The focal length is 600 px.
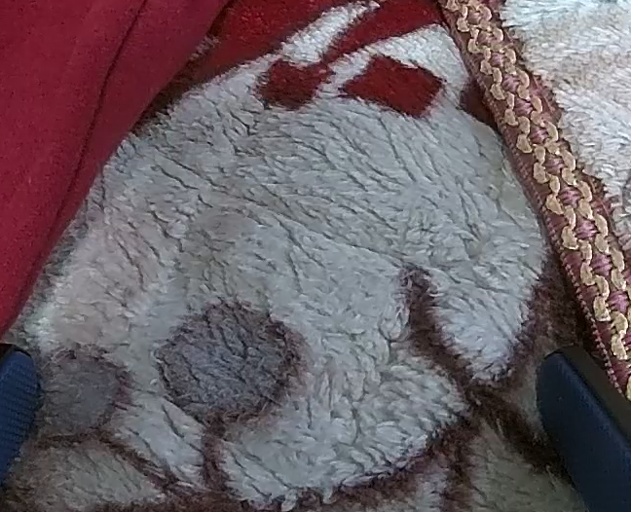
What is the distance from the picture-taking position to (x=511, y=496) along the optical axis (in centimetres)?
10.1

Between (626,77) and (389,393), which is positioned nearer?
(389,393)

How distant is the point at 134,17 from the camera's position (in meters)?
0.116

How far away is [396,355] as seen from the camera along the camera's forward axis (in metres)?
0.114

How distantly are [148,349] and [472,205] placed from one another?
7.8cm

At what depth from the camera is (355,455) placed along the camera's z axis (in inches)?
4.09

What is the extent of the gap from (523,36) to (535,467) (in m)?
0.109

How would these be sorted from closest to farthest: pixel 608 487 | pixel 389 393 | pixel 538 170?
pixel 608 487, pixel 389 393, pixel 538 170

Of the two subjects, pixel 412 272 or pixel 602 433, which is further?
pixel 412 272

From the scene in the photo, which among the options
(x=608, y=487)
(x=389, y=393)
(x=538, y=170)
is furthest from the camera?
(x=538, y=170)

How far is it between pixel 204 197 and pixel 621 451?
9.9 centimetres

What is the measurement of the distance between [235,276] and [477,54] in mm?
91

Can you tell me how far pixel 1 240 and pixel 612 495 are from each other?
0.116 m

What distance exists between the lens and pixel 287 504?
98 mm

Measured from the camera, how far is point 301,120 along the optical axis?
0.482 ft

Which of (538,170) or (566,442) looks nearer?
(566,442)

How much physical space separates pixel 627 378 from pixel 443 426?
38 millimetres

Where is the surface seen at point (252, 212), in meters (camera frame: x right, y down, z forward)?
(-0.014, -0.009, 0.131)

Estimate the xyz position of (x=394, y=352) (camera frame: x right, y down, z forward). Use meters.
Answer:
(0.015, 0.019, 0.115)

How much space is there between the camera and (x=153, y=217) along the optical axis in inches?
5.09

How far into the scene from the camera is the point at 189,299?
11.8 cm

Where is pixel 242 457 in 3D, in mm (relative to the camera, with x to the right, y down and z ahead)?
(-12, 36, 102)

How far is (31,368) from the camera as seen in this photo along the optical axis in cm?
10.3
